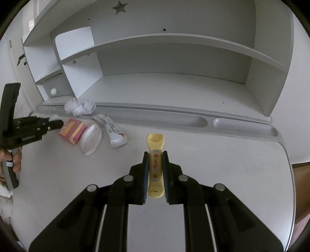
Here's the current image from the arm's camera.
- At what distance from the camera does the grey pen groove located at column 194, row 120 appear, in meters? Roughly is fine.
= 0.17
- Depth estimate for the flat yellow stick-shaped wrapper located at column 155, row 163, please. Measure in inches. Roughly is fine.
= 5
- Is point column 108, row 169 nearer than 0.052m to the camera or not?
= Nope.
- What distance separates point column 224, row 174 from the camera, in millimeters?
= 111
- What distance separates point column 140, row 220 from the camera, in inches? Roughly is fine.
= 3
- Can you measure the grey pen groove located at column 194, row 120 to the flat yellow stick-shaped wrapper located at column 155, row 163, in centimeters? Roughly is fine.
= 9
